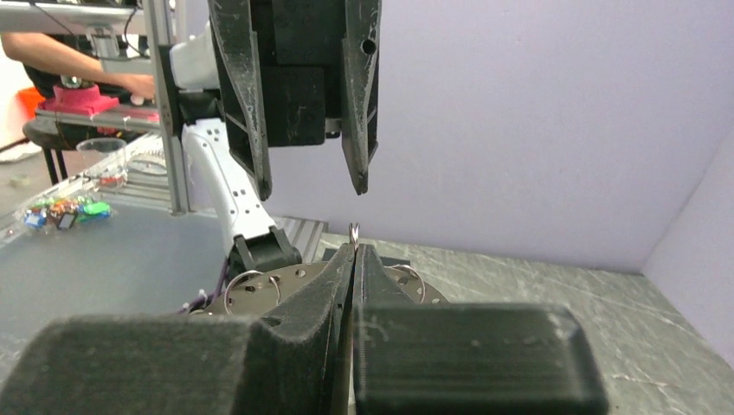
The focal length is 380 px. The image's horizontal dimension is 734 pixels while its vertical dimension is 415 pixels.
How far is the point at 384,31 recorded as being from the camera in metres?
0.62

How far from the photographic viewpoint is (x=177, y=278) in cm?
60.4

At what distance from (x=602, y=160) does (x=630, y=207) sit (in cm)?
13.1

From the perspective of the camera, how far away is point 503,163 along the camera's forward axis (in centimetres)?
72.6

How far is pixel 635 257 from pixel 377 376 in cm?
98.3

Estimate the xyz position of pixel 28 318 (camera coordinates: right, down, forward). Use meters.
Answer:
(-0.468, 0.153, 0.503)

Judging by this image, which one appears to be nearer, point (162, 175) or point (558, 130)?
point (558, 130)

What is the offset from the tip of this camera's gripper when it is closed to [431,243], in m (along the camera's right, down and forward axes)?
(0.132, 0.063, 0.671)

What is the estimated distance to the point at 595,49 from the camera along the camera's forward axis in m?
0.62

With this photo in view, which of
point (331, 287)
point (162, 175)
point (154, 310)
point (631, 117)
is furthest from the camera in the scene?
point (162, 175)

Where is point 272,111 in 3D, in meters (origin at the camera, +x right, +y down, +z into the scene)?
(-0.062, -0.058, 0.229)

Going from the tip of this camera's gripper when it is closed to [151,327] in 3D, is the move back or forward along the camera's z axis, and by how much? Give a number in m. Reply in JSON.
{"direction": "back", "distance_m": 0.116}

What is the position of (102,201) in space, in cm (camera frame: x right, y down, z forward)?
(-56.3, -1.0, 77.2)

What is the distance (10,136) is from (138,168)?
2.19 meters

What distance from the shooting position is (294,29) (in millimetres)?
213

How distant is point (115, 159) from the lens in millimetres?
932

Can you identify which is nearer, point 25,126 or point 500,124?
point 500,124

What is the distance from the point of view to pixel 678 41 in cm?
61.2

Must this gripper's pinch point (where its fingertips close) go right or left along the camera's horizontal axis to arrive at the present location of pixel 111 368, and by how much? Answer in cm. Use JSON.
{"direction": "left", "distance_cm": 1.6}

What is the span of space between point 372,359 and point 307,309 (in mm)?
54

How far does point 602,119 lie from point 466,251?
14.27 inches

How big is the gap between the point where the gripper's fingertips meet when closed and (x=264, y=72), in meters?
0.13

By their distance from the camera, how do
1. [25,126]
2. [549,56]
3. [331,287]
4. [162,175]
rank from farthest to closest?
[25,126]
[162,175]
[549,56]
[331,287]

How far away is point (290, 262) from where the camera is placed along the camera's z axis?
482mm

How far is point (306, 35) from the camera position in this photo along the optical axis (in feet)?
0.71

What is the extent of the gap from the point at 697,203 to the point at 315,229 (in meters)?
0.76

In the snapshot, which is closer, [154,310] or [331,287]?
[331,287]
